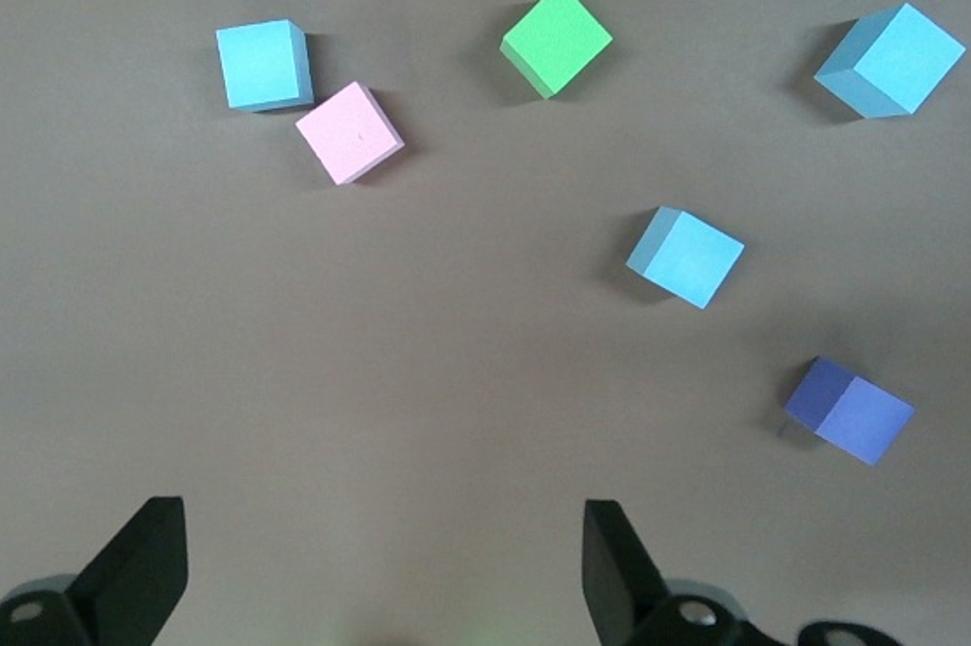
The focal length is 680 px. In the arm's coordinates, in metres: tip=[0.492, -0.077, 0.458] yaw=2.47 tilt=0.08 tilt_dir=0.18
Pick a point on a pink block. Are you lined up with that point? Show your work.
Pink block: pixel (348, 131)
Spot straight below the gripper: (442, 275)
Offset right in the picture ≈ -0.072 m
Offset up in the picture ≈ 0.127 m
Picture right, in the arm's axes = (cos(yaw), sin(yaw)) = (cos(2.47), sin(2.47)) = (-0.783, 0.622)
Picture up, in the arm's axes = (-sin(yaw), cos(yaw)) = (-0.622, -0.783)
Move = offset right × picture right + offset up × picture up = -0.072 × (-0.783, 0.622) + 0.127 × (-0.622, -0.783) = (-0.023, -0.144) m
New position = tip + move = (0.492, -0.077) + (-0.023, -0.144) = (0.469, -0.221) m
Length of the move = √((-0.023)² + (-0.144)²) = 0.146 m
Lined up (within 0.02 m)? 0.146 ≥ 0.02, so no
